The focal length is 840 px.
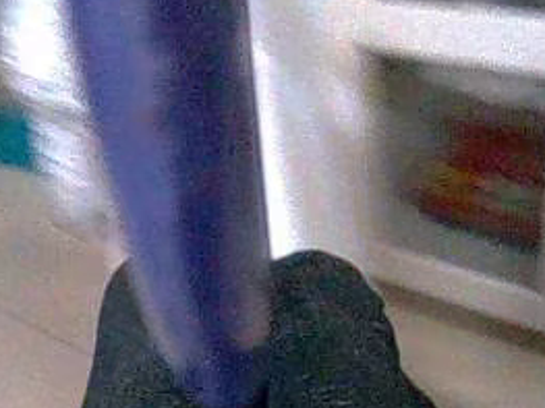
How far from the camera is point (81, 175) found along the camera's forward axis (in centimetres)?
56.7

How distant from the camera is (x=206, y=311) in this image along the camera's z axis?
0.069m

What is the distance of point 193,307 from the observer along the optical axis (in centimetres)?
6.9

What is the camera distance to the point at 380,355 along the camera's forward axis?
0.073 meters

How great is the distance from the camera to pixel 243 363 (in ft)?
0.232

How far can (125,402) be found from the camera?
0.067m
